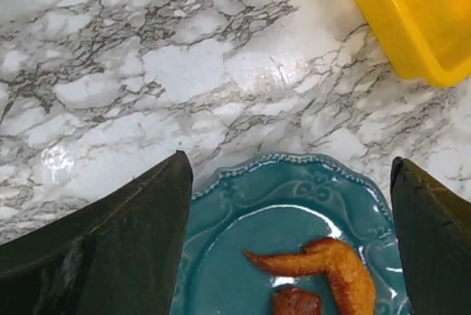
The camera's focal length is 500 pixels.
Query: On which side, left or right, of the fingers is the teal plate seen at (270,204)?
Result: left
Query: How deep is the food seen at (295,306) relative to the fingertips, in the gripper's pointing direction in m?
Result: 0.03 m
